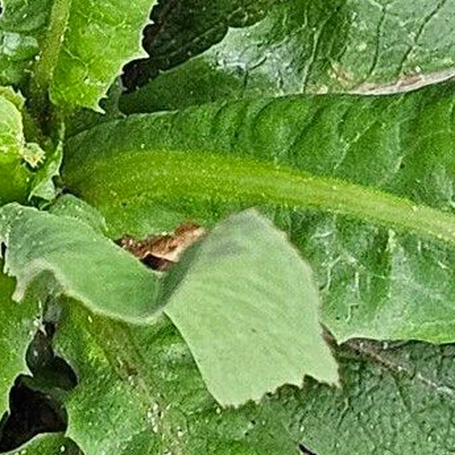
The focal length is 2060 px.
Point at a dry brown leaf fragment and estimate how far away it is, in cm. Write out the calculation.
Position in the image: (164, 245)
Edges: (131, 253), (205, 232)
Size in the image = sqrt((205 - 131)**2 + (253 - 232)**2) = 77 px
True size ~ 2.0 cm
Depth = focal length * true size / size in the image = 2060 * 2.0 / 77 = 53.5 cm
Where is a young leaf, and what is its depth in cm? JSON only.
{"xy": [197, 293], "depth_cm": 36.3}
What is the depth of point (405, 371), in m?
0.557
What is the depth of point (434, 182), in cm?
46.0
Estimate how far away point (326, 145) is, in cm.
47.0
